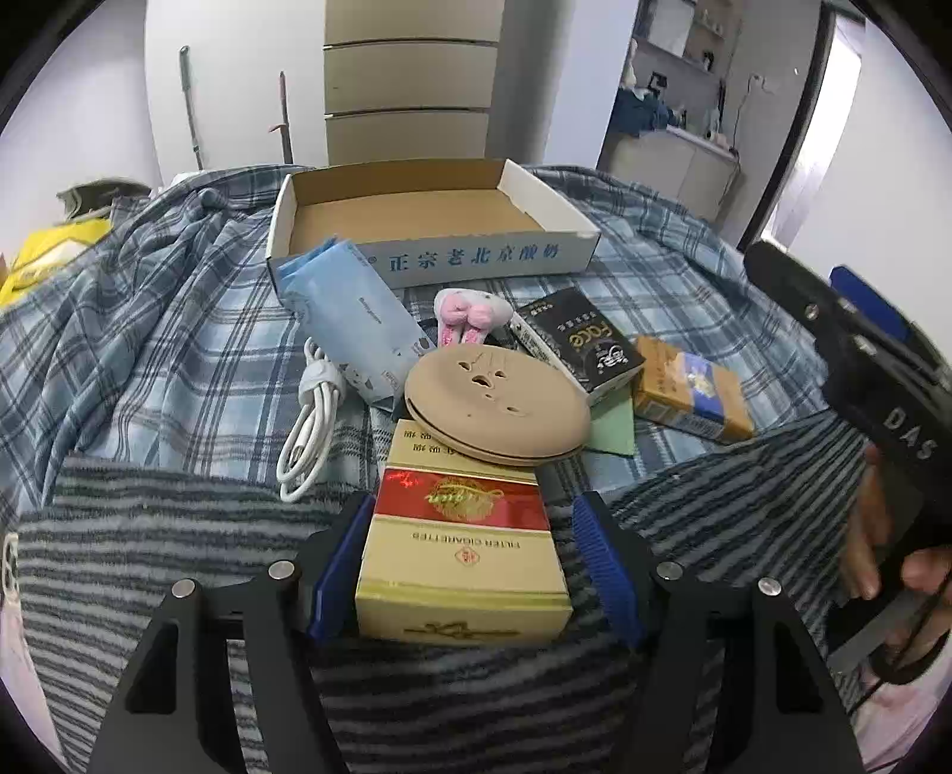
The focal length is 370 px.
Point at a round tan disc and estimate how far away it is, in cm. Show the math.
Pixel: (496, 408)
Edges: (405, 384), (591, 427)
Span in the image = sqrt((591 - 405)^2 + (427 - 384)^2) = 191 px
Actual span ≈ 7.2 cm
Depth = focal length * actual span / span in the image = 370 * 7.2 / 191 = 13.9 cm
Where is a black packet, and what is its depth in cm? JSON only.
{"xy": [581, 346], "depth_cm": 18.2}
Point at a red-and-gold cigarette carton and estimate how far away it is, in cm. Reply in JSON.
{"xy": [461, 537], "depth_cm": 9.3}
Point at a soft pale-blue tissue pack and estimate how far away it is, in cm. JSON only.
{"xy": [352, 325], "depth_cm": 14.8}
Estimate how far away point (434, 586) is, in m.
0.08
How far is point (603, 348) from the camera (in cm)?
18.3
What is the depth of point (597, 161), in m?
1.18
